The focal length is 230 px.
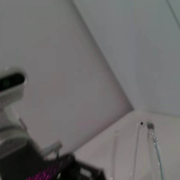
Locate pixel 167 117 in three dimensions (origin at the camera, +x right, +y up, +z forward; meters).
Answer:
(0.248, -0.088, 0.724)

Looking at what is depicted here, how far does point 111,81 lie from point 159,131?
0.883 feet

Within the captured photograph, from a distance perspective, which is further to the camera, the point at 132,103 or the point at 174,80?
the point at 132,103

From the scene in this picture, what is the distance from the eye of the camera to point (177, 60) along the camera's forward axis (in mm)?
540

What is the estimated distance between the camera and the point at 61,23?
0.779 metres

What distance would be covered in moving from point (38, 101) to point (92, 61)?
23.7 centimetres

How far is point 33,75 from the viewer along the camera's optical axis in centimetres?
74.9

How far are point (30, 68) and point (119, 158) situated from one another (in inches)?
15.57

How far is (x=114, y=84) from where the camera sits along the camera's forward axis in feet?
2.807

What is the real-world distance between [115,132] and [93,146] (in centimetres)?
9.3

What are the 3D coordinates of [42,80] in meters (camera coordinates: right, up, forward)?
(-0.157, 0.030, 0.759)

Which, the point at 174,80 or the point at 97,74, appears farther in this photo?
the point at 97,74

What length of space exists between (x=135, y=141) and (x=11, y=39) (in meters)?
0.495

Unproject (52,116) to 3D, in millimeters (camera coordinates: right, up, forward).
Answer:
(-125, -91, 773)

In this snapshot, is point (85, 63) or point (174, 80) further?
point (85, 63)

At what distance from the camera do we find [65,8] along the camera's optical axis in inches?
30.81

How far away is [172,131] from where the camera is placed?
63.4 cm

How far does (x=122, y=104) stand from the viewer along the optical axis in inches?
34.35

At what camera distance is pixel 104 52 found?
81.9 cm

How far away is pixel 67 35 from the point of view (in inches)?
30.92

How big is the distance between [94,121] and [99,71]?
0.601 feet
